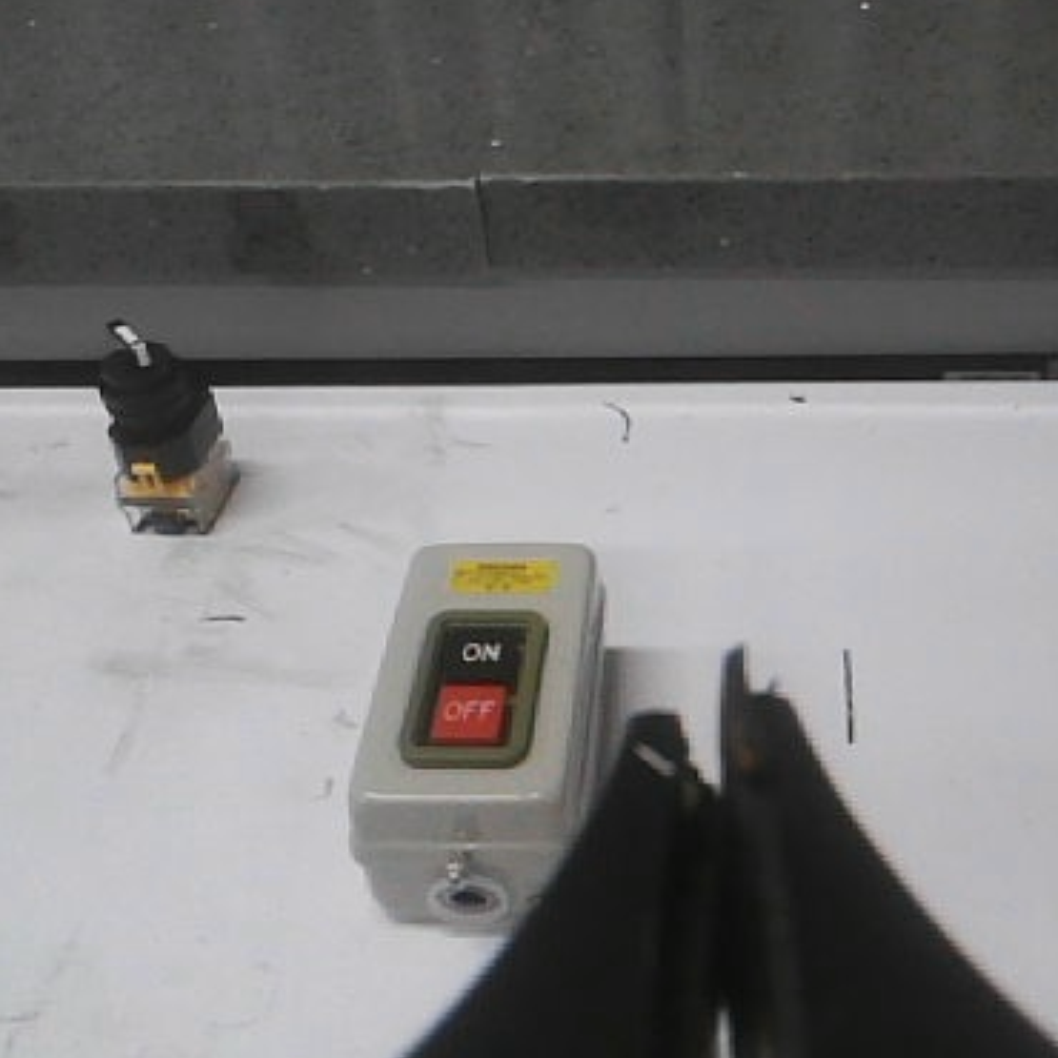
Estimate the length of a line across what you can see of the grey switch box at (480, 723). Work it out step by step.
Real size ~ 10.5 cm
Opposite edges: (454, 923), (504, 543)
Size in the image = sqrt((504 - 454)**2 + (923 - 543)**2) = 383 px
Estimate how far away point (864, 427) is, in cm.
53.5
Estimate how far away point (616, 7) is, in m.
0.634
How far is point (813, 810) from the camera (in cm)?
9.3
